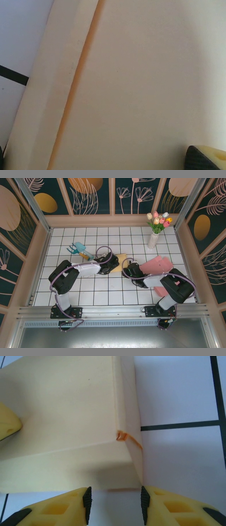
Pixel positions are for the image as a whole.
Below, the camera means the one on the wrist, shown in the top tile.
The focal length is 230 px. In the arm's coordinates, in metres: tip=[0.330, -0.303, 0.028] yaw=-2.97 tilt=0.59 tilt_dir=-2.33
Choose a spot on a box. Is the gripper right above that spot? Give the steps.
Box: at (149, 77)
Where the gripper would land: (93, 156)
Offset right in the image ≈ 0.013 m
Offset up in the image ≈ 0.034 m
Image right, in the arm's axes = (cos(yaw), sin(yaw)) = (cos(-2.97), sin(-2.97)) = (-0.985, -0.171)
Image up, in the arm's axes = (-sin(yaw), cos(yaw)) = (0.171, -0.985)
Move = offset right × image right + offset up × image up = 0.013 × (-0.985, -0.171) + 0.034 × (0.171, -0.985) = (-0.007, -0.036) m
New position = tip + move = (0.330, -0.303) + (-0.007, -0.036) = (0.323, -0.339) m
Length of the move = √((-0.007)² + (-0.036)²) = 0.037 m
Lined up (within 0.02 m)? 0.037 ≥ 0.02, so no
